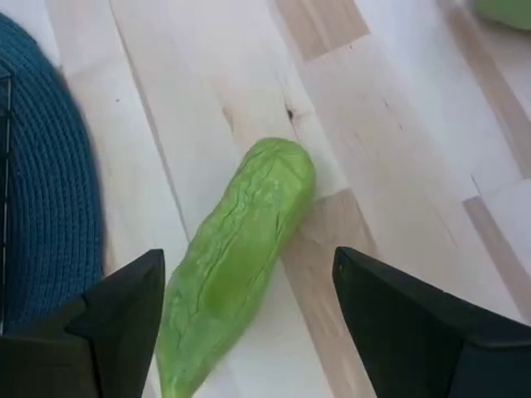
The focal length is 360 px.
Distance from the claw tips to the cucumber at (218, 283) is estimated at 2 in.
